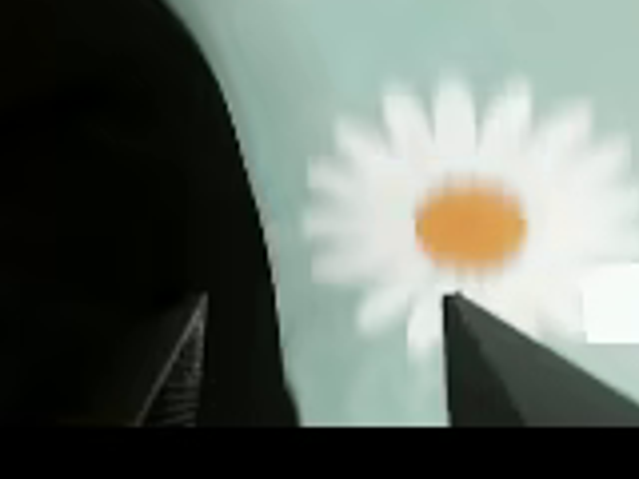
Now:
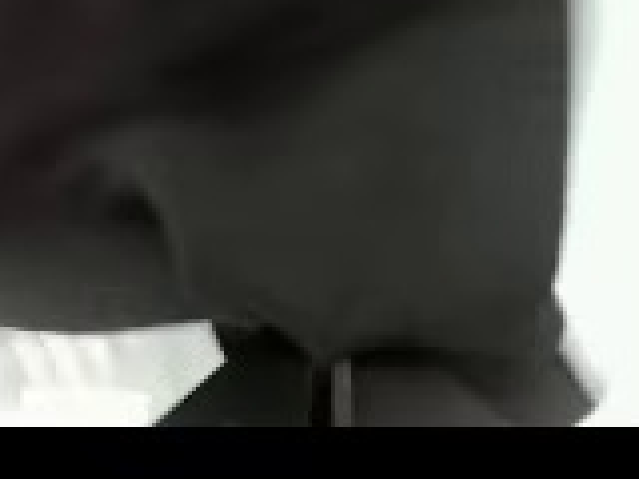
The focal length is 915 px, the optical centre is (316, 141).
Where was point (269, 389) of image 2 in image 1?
on the gripper
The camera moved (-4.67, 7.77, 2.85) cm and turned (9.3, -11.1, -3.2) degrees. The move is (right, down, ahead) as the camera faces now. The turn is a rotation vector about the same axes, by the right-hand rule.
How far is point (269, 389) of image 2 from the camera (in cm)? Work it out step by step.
Match in image 1: it moves with the camera, so can't triangulate
Depth by eye ≈ 14.3 cm
